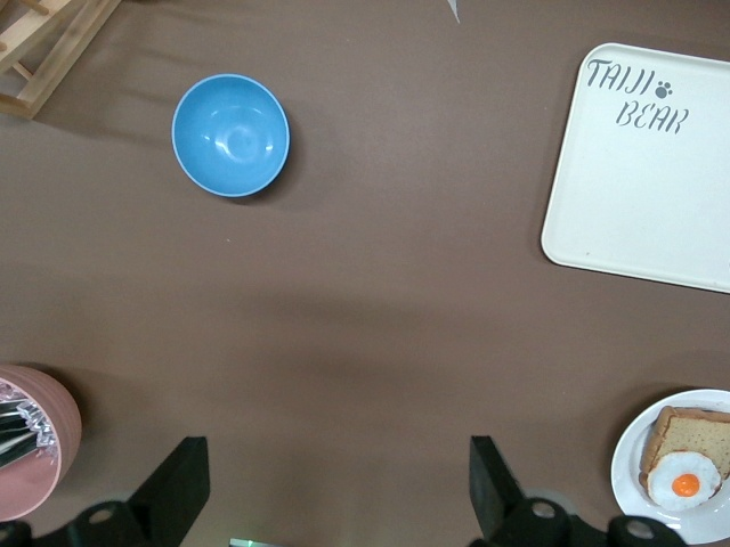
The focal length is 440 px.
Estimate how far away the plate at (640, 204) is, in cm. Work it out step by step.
Physical size ≈ 26.8 cm
Edge pixels: (633, 277), (671, 52)
Size in the image = √((671 - 633)² + (277 - 52)²) = 228 px
Distance = focal length × physical size / size in the image = 440 × 26.8 / 228 = 51.7 cm
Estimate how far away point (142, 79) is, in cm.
54.1
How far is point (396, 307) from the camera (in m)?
0.58
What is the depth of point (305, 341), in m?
0.59
